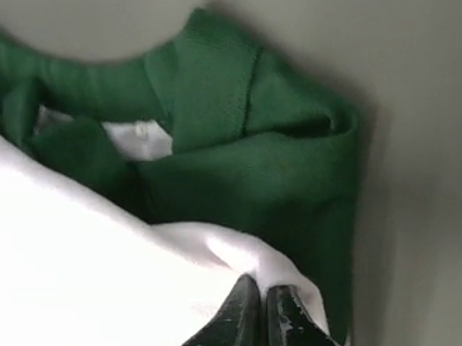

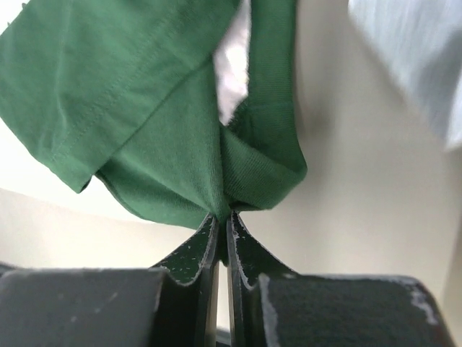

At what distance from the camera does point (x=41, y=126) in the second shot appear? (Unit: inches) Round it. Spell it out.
seven inches
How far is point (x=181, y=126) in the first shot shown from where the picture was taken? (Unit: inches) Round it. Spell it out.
seven inches
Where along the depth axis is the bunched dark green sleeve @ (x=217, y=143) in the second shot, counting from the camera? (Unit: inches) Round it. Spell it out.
six inches
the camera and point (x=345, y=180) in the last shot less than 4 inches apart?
no
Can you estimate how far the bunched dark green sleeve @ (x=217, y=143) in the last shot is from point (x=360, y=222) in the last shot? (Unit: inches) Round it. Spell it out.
four inches
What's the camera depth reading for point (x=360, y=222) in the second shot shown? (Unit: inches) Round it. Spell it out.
seven inches
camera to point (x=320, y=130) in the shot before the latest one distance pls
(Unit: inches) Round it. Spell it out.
six inches
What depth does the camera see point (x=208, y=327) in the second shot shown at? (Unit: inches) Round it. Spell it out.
two inches
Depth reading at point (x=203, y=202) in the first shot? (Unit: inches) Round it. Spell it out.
seven inches
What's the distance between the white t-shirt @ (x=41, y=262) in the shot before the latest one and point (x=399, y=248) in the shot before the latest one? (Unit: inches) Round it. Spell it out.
six inches
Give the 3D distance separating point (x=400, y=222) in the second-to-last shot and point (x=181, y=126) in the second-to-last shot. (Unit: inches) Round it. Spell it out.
three inches
